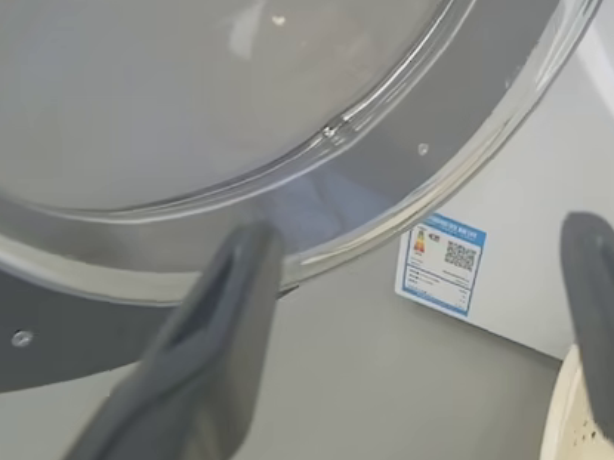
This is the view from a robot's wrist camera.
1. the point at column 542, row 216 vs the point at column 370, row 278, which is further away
the point at column 370, row 278
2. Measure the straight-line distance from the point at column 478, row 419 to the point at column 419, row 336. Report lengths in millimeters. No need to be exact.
90 millimetres
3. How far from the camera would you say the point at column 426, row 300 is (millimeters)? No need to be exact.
634 millimetres
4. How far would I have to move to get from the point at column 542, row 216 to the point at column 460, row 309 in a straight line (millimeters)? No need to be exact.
139 millimetres
